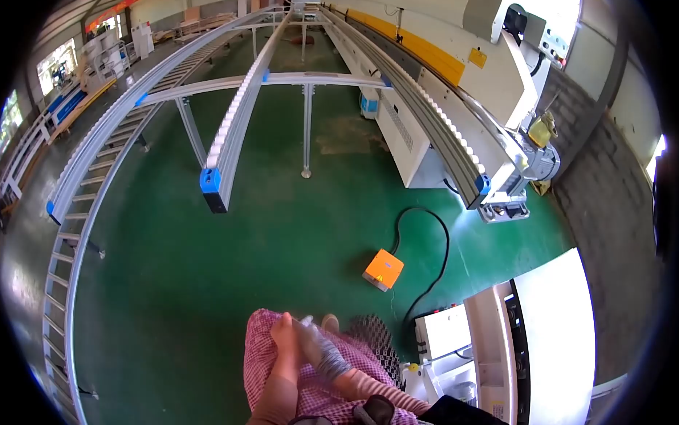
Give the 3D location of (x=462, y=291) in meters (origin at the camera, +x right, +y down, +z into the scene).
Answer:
(0.832, 0.531, 1.278)

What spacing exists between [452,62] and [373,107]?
0.931 m

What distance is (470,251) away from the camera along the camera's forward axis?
4.901ft

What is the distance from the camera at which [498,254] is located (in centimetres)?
148.2

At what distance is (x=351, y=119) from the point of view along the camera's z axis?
217.0cm

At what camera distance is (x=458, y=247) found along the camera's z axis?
4.953 feet

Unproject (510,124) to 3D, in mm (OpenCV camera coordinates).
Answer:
(711, -354, 664)

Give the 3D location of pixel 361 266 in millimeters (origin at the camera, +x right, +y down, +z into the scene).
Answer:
(140, 338, 1377)

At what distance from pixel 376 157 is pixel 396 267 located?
1.018 metres

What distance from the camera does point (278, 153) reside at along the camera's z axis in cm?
152.9

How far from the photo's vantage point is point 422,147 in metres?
1.286

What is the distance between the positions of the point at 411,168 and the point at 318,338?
4.060 feet

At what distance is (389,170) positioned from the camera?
1.863 meters

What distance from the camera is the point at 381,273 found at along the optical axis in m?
1.206

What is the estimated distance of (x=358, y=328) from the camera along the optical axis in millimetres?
675

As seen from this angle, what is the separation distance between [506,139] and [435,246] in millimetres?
922

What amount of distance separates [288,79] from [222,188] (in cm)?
85.5
